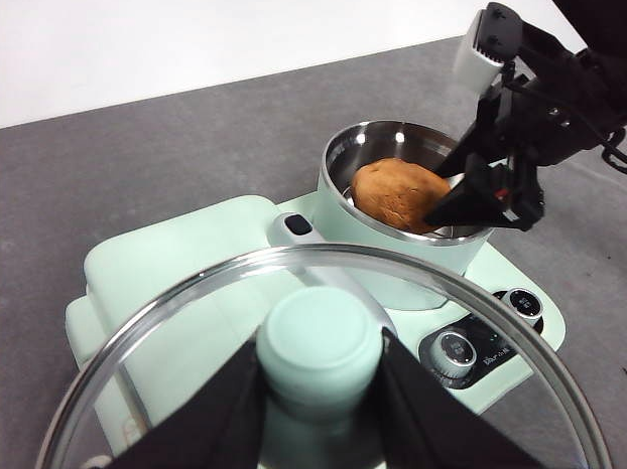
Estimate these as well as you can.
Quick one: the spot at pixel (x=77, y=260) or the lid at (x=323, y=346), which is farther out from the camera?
The spot at pixel (x=77, y=260)

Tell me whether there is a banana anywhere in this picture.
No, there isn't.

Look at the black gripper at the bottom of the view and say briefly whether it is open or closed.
Closed, on a round knob

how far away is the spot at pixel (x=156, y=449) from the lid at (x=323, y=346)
Approx. 0.041 m

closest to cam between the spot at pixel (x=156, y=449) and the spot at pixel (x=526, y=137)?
The spot at pixel (x=156, y=449)

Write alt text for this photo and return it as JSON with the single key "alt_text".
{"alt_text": "A gripper holds a clear lid by its pale green knob while another black robotic gripper reaches to a brown, rounded item in a pot on a pale green appliance."}

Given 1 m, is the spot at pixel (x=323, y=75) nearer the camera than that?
Yes

